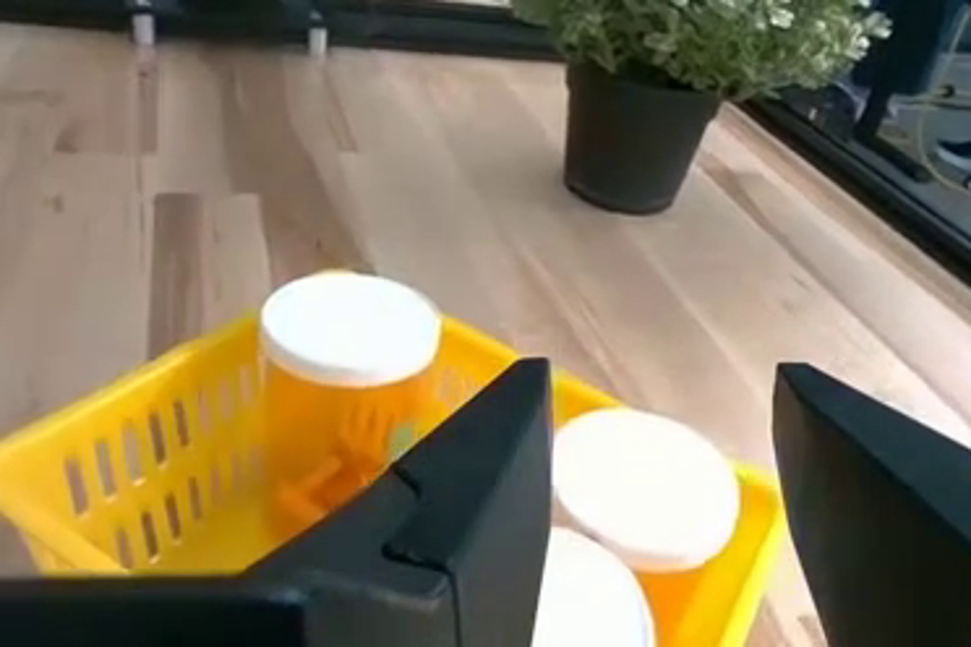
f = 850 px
Planning a pinch grasp on the white cap near (351, 327): how wide is it? Round it.
Answer:
4 cm.
How far is the white cap near (351, 327) from where the picture was taken? Round it.
Answer:
22 cm.
Estimate the camera's range to the yellow basket. Round it.
Answer:
20 cm.
